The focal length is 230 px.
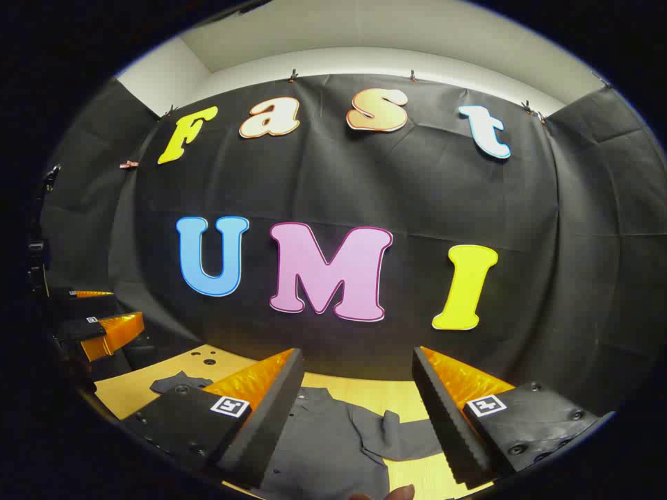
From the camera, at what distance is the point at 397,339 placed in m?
0.63

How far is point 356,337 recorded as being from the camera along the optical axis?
0.64 m

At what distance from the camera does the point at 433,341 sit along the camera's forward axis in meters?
0.61

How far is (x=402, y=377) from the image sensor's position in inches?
25.76

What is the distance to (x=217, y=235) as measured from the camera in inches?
25.35

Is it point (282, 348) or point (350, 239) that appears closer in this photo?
point (350, 239)

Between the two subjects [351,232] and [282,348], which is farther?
[282,348]

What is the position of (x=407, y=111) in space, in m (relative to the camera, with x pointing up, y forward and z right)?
(0.557, 0.608, 0.244)

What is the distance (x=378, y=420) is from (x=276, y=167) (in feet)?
2.94

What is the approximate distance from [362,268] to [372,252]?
57mm

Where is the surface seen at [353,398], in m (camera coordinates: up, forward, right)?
(-0.534, 0.560, 0.052)

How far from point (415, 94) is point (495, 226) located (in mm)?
623

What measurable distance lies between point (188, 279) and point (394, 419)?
0.81 metres

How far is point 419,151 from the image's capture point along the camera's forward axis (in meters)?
0.60

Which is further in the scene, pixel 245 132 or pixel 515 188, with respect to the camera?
pixel 245 132

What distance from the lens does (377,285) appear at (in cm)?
61.3

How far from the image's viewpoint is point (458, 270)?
57.6 cm

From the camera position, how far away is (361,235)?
610mm

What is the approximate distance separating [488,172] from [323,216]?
574 millimetres

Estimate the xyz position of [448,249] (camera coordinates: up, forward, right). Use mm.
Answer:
(3, 584, 332)

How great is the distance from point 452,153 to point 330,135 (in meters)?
0.40
